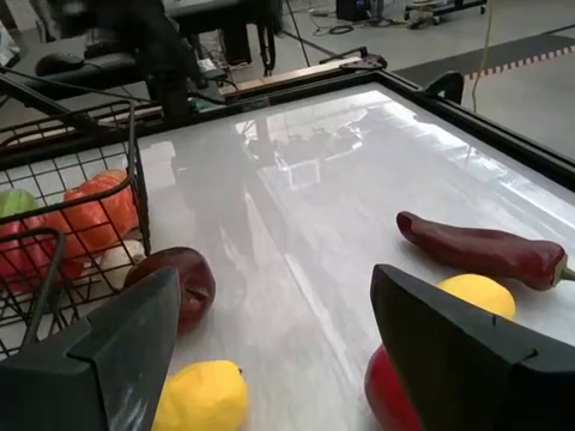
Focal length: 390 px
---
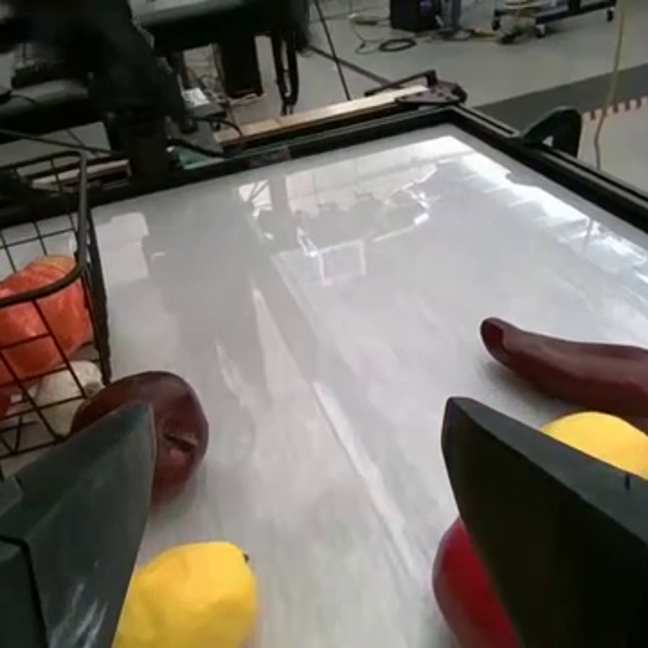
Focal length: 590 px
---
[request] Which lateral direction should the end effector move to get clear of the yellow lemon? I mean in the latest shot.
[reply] left
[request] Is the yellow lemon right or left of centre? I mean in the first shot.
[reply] right
